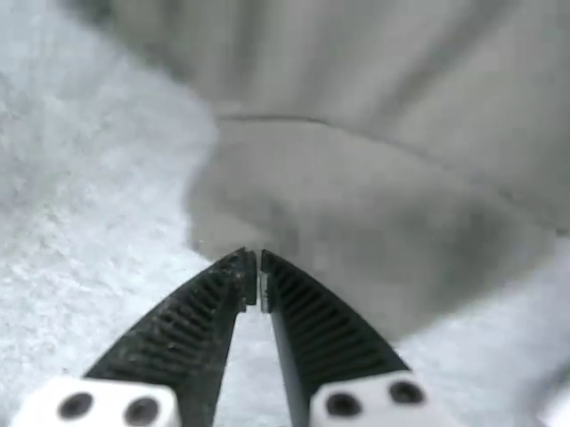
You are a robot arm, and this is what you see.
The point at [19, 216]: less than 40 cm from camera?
Yes.
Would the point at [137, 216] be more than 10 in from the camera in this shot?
No.
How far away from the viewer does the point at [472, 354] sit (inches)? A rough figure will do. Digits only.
7
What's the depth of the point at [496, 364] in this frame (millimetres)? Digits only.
189
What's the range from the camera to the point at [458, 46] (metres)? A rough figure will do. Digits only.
0.13
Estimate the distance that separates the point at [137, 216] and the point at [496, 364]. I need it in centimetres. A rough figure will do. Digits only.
17
